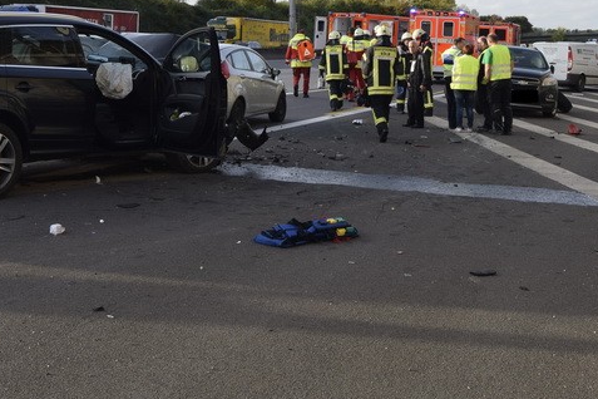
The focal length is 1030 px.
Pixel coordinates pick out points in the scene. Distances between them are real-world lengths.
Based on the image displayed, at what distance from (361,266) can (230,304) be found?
1.41 metres

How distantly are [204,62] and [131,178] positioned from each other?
5.12 ft

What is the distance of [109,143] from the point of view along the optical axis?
10377 mm

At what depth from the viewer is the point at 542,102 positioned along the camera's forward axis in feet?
72.3

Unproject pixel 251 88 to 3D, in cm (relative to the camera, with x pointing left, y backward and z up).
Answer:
(79, -1701, 184)

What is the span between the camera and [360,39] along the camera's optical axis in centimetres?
2114

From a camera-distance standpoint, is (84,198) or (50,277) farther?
(84,198)

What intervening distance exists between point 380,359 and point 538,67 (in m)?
18.9

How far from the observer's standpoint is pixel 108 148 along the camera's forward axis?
1039cm

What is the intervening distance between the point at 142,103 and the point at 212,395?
20.9ft

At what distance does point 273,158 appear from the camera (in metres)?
13.2

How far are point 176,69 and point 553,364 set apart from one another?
21.8 ft

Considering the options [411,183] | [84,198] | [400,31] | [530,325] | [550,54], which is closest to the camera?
[530,325]

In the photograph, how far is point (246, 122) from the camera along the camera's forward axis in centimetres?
1349

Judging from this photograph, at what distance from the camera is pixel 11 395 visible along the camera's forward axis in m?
4.59

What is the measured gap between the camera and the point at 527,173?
1267cm

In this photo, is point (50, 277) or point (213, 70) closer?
point (50, 277)

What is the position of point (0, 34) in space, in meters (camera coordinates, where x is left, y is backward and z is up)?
(2.76, -9.44, 1.52)

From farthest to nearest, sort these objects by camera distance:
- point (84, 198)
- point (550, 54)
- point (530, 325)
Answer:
point (550, 54) → point (84, 198) → point (530, 325)

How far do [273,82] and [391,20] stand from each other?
1041 inches

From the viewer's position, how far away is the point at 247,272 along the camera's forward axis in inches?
275

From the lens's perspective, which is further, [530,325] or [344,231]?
[344,231]

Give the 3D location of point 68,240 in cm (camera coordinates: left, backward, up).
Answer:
(172, -776, -30)
